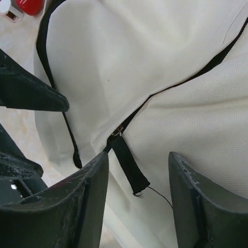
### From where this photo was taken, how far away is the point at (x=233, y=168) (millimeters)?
Roughly 126 millimeters.

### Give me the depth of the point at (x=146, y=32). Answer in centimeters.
Roughly 25.1 centimeters.

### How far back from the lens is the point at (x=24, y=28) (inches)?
Roughly 15.5 inches.

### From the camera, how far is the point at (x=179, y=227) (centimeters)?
Roughly 10.6 centimeters.

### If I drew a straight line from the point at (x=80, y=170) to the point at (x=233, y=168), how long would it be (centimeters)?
Roughly 8.8 centimeters.

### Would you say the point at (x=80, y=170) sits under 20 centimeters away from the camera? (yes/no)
Yes.

